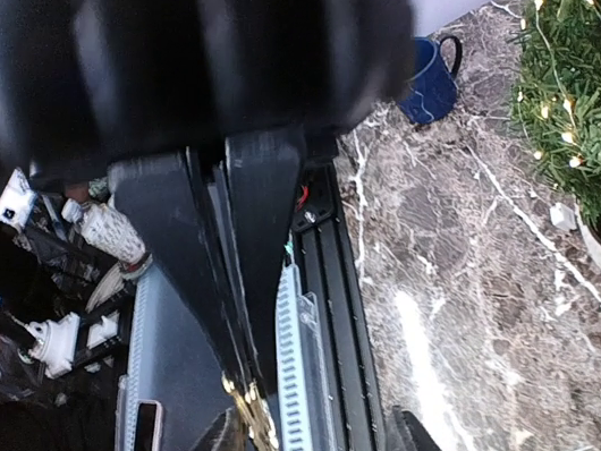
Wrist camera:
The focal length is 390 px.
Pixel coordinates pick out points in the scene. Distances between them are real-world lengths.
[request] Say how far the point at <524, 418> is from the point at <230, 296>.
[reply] 301 mm.
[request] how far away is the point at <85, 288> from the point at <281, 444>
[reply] 3174 mm.
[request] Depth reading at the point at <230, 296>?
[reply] 97 mm.
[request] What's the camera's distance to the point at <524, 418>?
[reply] 262 mm.
